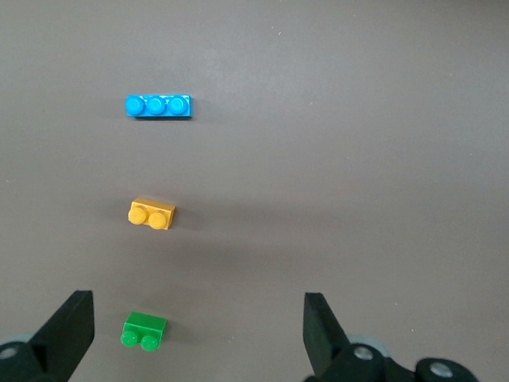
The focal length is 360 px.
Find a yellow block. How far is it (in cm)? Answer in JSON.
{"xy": [151, 215], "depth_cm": 53.2}
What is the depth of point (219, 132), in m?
0.571
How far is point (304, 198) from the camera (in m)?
0.578
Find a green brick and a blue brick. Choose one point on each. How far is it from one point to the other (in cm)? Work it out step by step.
Green brick: pixel (145, 329), depth ≈ 56.3 cm
Blue brick: pixel (158, 106), depth ≈ 52.1 cm
Difference across the image ≈ 34.9 cm
Depth difference = 56.3 − 52.1 = 4.2 cm
Distance = √(difference across the image² + depth difference²) = √(34.9² + 4.2²) = 35.2 cm
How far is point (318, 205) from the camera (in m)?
0.579
